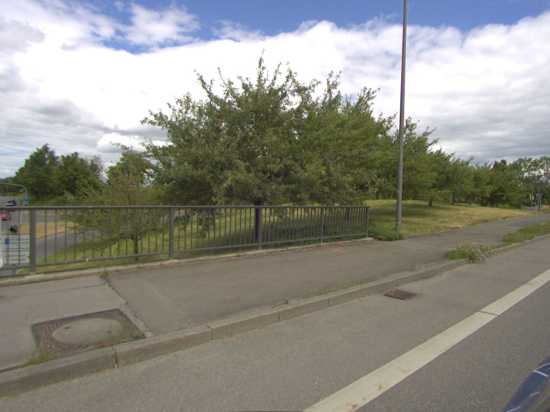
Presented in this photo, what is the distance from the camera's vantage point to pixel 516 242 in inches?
474

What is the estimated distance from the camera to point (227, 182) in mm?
9915

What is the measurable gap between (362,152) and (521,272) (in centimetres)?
624

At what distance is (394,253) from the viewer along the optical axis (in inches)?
347

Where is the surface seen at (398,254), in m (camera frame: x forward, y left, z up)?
(8.68, -3.13, -1.17)

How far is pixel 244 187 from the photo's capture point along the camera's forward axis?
10.1 m

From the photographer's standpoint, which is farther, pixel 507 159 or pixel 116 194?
pixel 507 159

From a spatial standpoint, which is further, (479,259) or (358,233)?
(358,233)

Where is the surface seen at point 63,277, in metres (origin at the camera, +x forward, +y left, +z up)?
(24.88, 15.53, -5.05)

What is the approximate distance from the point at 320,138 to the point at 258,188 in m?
2.81

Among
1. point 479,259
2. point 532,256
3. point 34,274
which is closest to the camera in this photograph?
point 479,259

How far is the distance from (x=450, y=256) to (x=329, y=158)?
4.71m

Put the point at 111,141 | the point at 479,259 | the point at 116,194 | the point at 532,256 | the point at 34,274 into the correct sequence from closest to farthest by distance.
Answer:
the point at 479,259, the point at 532,256, the point at 111,141, the point at 116,194, the point at 34,274

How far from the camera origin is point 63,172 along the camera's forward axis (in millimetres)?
75726

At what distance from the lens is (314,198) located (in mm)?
11825

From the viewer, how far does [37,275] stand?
2624cm

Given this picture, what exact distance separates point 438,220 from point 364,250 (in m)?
13.8

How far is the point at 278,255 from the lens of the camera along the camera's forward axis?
7.69 m

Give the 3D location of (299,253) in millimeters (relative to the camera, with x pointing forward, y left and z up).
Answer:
(7998, -572, -1077)

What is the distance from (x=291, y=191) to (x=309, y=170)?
100cm

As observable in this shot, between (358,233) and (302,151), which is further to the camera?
(302,151)

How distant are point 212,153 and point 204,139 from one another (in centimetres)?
226

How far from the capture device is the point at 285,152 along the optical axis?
11.4 m
